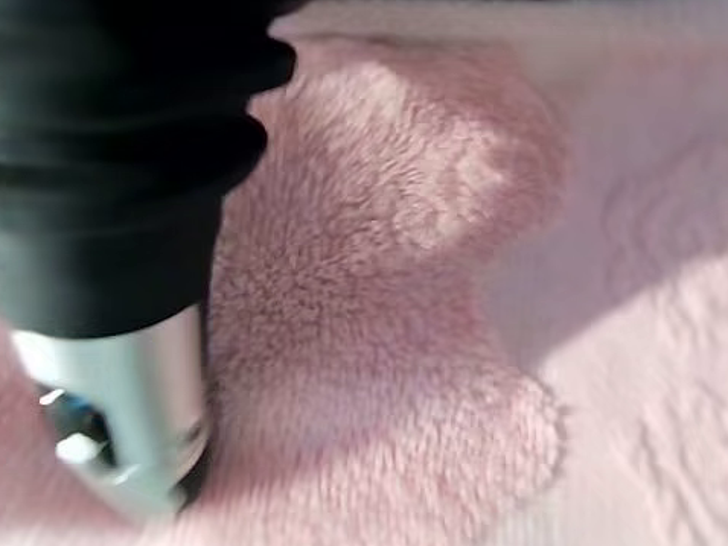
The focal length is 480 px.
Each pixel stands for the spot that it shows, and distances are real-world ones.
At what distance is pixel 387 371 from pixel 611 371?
4.8 cm

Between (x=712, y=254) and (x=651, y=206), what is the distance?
0.054 ft

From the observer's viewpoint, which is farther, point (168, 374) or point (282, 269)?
point (282, 269)

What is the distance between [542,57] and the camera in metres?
0.10

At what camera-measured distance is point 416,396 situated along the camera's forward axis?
9.7cm

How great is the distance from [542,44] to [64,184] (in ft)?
0.29

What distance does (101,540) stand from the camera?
0.308ft

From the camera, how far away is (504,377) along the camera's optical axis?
9.9 centimetres

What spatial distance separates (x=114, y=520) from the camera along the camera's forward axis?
95 mm

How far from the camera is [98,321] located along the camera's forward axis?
6.4cm

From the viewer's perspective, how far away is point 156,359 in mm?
69

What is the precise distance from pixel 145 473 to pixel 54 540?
31mm

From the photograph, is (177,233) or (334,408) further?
(334,408)

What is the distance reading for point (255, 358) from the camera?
9.6 cm

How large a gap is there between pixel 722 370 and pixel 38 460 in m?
0.14

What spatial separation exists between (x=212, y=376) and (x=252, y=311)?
15 millimetres

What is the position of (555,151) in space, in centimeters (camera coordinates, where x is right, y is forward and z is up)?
(3.9, 9.8, 2.5)

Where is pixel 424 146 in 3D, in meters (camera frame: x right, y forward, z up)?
(0.012, 0.094, 0.025)

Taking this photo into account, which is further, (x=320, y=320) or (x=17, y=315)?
(x=320, y=320)

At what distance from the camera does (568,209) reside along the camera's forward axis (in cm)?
10.0

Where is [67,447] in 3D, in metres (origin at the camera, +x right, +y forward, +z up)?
(-0.045, 0.075, -0.027)
